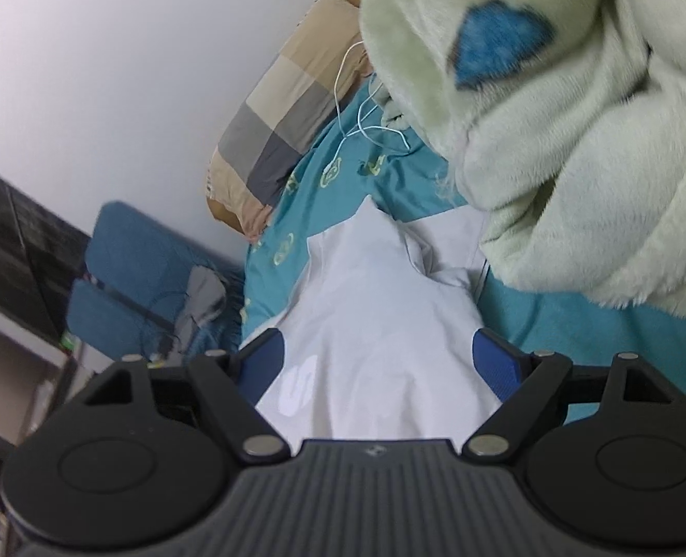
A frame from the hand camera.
From where the picture was taken, pixel (128, 255) is about 1.36 meters away.
Taking depth into account, pixel (109, 39) and pixel (128, 255) are 0.82 meters apart.
From the camera's viewpoint, the closer of pixel (136, 165) and pixel (582, 330) is pixel (582, 330).
The scene depth at pixel (109, 39) is 0.93 meters.
From the look of it, pixel (358, 254) is 0.47 meters from the camera.
Between pixel (85, 341) and pixel (121, 176), the one that comes first in depth is pixel (121, 176).
Taking depth into account, pixel (136, 165) and pixel (582, 330) are 1.41 meters apart.
